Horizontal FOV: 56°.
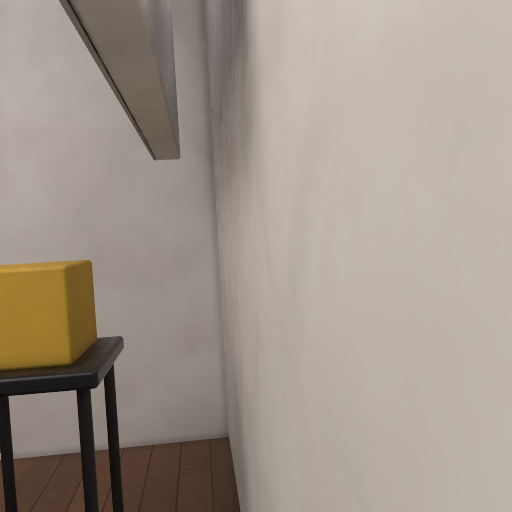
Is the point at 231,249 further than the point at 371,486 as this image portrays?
Yes

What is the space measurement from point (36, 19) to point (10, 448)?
1923mm

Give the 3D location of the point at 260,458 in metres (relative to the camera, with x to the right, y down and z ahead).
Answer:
(0.009, 0.395, 0.938)

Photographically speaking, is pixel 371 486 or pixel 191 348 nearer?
pixel 371 486

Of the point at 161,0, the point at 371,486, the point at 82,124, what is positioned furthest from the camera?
the point at 82,124

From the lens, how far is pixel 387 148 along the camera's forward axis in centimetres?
23.5

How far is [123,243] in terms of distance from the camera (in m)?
2.339

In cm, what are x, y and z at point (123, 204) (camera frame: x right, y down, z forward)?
(-64.3, -25.0, 233.1)

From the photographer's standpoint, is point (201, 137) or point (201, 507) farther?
point (201, 137)

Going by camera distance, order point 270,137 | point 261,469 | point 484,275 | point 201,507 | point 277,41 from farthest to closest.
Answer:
point 201,507 → point 261,469 → point 270,137 → point 277,41 → point 484,275

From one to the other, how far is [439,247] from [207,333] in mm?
2272

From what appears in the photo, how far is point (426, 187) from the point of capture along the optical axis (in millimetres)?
198

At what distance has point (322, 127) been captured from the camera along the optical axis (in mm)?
351

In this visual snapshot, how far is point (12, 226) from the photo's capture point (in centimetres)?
227.5

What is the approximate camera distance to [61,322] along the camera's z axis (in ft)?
3.393

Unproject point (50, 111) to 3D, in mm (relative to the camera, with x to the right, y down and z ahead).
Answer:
(-973, -684, 2273)

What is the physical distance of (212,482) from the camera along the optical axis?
2.001 metres

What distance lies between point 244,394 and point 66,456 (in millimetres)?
1511

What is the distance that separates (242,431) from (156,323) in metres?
1.077

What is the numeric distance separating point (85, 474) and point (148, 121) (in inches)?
35.14

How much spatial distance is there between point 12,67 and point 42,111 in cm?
23.8

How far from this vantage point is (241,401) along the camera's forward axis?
54.37 inches

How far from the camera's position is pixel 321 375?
0.399 metres
